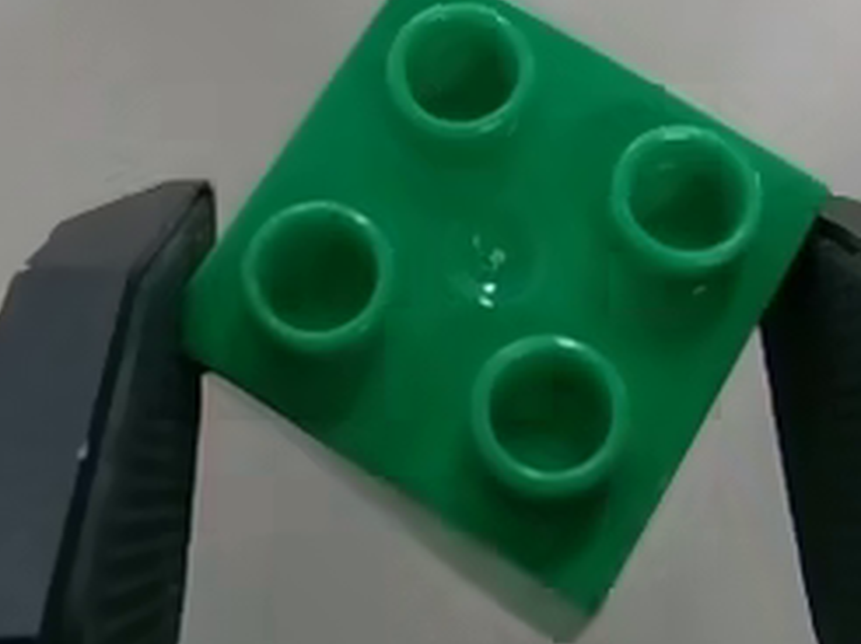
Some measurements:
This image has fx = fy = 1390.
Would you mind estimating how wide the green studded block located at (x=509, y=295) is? 3.2 cm
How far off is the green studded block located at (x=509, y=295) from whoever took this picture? 8.7 cm
